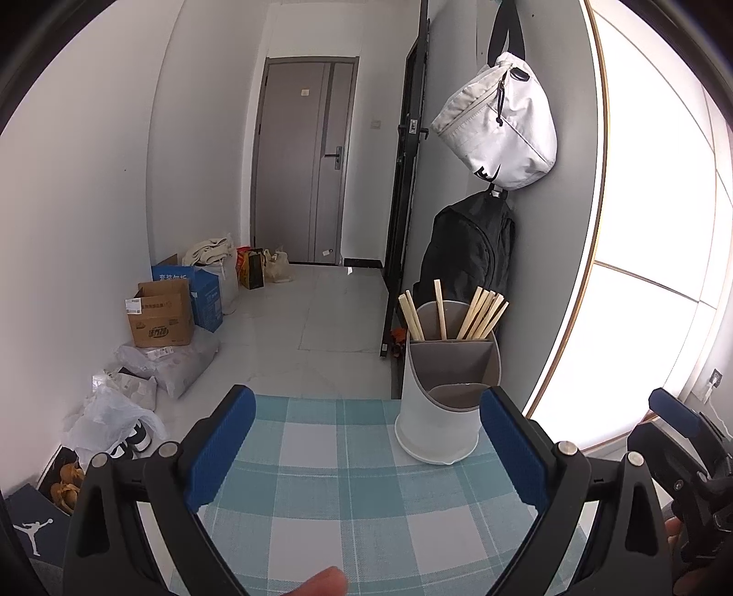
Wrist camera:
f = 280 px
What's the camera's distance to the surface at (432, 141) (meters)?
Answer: ~1.055 meters
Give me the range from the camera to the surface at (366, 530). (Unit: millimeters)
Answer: ~224 millimeters
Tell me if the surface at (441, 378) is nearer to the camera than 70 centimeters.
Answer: Yes
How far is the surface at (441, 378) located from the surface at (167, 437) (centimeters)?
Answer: ~84.6 centimeters
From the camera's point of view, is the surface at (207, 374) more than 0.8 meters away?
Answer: Yes
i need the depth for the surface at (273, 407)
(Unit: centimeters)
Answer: ~37.5 centimeters
